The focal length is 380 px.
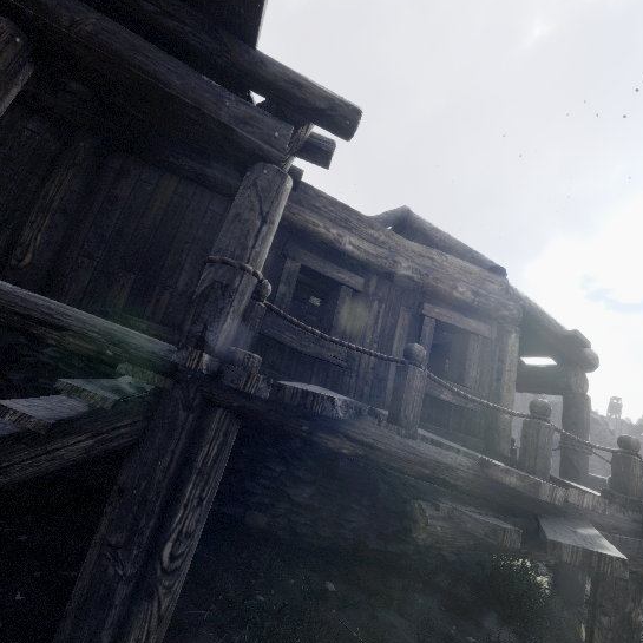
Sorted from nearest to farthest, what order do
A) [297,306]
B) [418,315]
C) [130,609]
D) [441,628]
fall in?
[130,609] < [441,628] < [418,315] < [297,306]

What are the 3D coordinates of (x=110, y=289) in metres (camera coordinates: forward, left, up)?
(4.65, 2.68, 0.40)

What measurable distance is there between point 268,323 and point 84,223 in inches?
105

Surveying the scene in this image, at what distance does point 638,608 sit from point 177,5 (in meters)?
6.98

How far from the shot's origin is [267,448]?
5036mm

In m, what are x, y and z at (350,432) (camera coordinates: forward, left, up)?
(3.00, -0.23, -0.88)

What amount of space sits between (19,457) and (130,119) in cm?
388

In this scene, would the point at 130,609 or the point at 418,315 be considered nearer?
the point at 130,609

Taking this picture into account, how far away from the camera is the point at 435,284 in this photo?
630 cm

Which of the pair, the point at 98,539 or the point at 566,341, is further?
the point at 566,341

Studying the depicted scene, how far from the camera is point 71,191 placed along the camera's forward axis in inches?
179

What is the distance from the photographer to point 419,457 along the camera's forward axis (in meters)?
3.18

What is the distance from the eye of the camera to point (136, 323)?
4.63 metres

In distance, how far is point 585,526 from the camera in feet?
11.5

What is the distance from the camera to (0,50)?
8.65 ft

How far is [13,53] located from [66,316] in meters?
2.04

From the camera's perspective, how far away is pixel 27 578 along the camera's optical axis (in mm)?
2871

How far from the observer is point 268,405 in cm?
280

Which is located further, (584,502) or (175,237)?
(175,237)

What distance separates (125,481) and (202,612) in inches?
66.8

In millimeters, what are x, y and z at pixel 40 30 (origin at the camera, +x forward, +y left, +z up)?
(2751, 2115, 2190)

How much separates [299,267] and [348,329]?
1.21 meters

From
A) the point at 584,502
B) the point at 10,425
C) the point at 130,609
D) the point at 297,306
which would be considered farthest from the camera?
the point at 297,306
